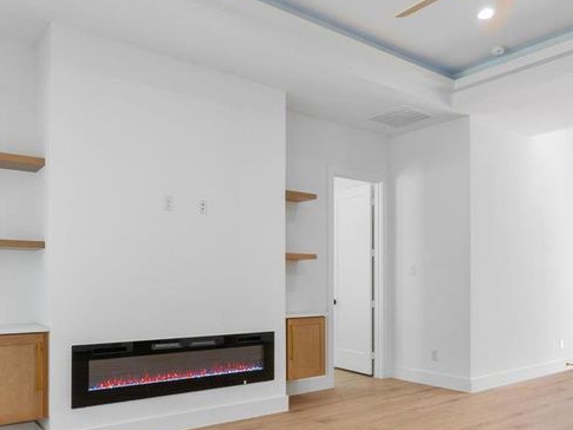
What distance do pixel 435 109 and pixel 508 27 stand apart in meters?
1.06

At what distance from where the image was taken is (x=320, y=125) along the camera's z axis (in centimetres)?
581

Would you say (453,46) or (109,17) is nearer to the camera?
(109,17)

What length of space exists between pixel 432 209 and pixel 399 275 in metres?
0.84

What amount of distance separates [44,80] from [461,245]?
414cm

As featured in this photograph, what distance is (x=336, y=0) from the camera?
162 inches

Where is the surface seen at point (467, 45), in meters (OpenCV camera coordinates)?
(1.59, -1.47, 4.89)

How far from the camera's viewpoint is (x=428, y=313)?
19.0 feet

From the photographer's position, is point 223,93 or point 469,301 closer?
point 223,93

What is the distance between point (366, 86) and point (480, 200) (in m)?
1.88

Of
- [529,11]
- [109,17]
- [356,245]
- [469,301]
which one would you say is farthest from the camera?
[356,245]

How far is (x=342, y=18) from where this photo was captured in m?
4.40

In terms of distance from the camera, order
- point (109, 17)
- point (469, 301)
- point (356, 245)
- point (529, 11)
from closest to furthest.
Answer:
1. point (109, 17)
2. point (529, 11)
3. point (469, 301)
4. point (356, 245)

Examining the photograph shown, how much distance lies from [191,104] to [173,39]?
0.53 meters

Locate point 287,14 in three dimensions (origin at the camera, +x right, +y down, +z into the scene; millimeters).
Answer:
(7, -1463, 4109)

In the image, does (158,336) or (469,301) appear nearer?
(158,336)

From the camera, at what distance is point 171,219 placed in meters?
4.11

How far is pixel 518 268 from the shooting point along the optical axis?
6.12 metres

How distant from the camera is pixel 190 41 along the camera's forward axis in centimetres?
399

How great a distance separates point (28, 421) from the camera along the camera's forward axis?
342cm

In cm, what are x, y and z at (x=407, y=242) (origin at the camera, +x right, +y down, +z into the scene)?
(137, 33, 611)

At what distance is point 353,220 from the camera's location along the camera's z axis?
6601 millimetres

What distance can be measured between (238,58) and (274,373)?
2.62 meters
